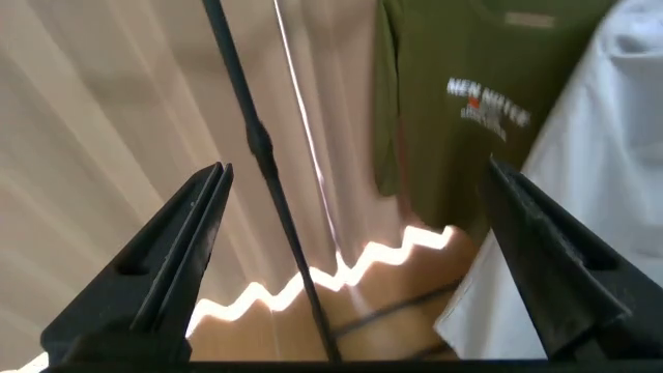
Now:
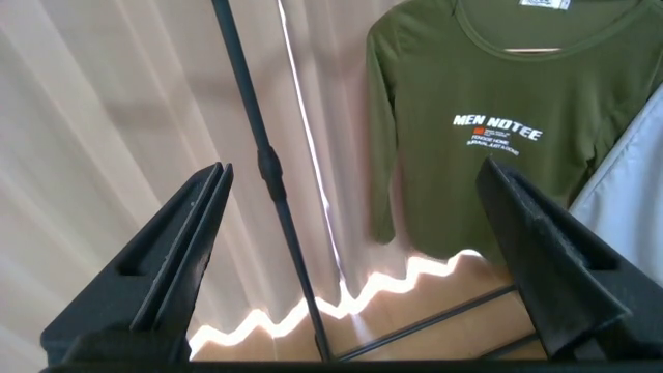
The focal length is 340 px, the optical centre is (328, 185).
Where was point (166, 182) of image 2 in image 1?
[155, 160]
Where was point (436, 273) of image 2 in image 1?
[431, 245]
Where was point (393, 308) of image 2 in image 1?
[389, 278]
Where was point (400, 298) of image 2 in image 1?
[396, 268]
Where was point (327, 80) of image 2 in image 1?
[319, 49]
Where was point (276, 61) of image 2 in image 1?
[263, 29]
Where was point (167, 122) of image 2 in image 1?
[152, 97]
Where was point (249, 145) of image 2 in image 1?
[239, 119]
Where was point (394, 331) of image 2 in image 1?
[390, 300]
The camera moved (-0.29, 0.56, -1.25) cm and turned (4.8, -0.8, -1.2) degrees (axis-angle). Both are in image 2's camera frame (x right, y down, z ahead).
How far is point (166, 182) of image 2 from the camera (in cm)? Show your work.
Match in image 1: (155, 160)
Lens distortion: small
Without the rotation = (155, 160) rotated by (-4.8, 0.8, 1.2) degrees = (162, 185)
Disparity in x = 162 − 166 = -4 px, too small to triangulate
Depth by eye ≈ 74.6 cm
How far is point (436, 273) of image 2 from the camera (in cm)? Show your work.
Match in image 1: (431, 245)
Lens distortion: small
Without the rotation = (431, 245) rotated by (-4.8, 0.8, 1.2) degrees = (437, 277)
Disparity in y = 277 − 273 = 4 px, too small to triangulate
Depth by eye ≈ 118.6 cm
